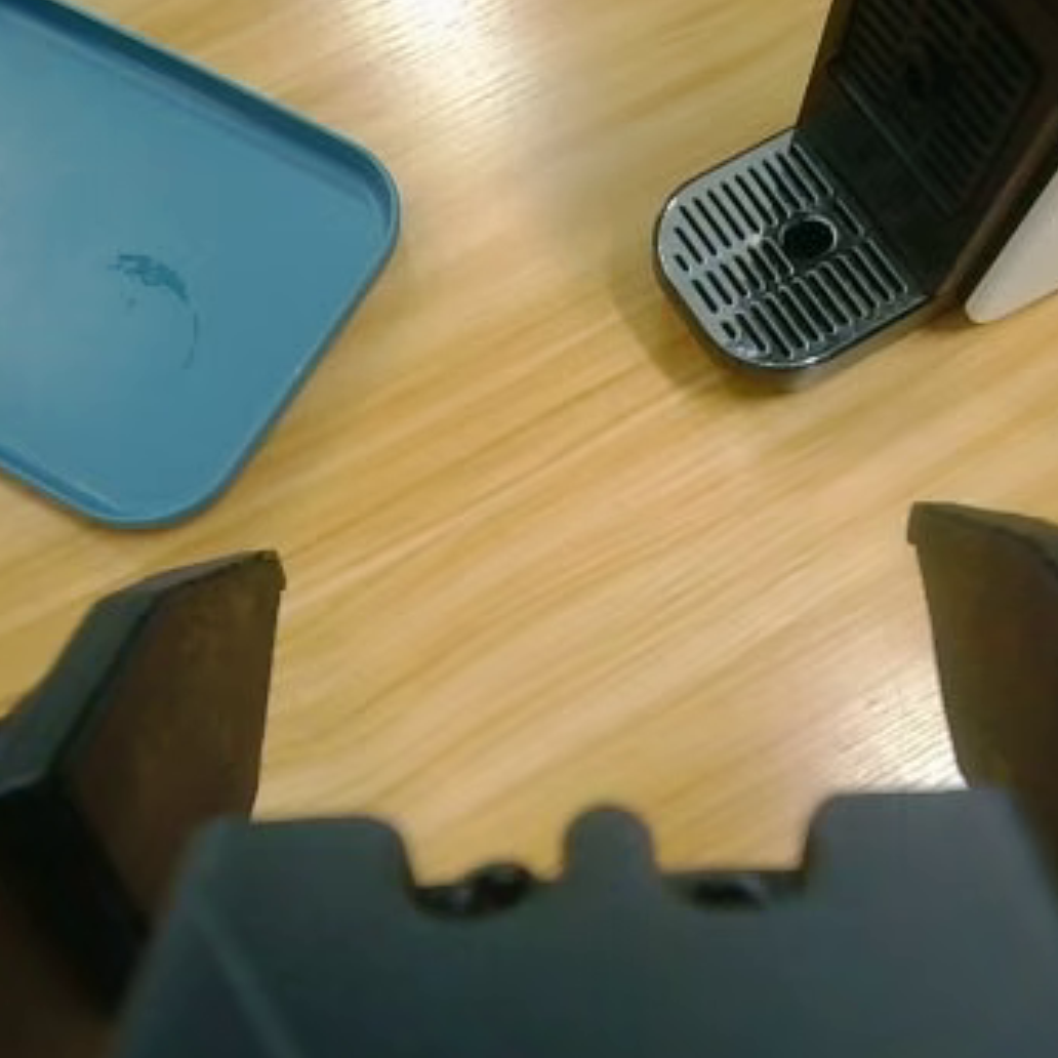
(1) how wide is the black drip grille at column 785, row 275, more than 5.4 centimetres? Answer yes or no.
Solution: Yes
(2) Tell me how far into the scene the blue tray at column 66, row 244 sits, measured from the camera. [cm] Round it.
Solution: That's 34 centimetres.
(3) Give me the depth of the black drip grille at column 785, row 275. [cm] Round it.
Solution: Depth: 32 centimetres.
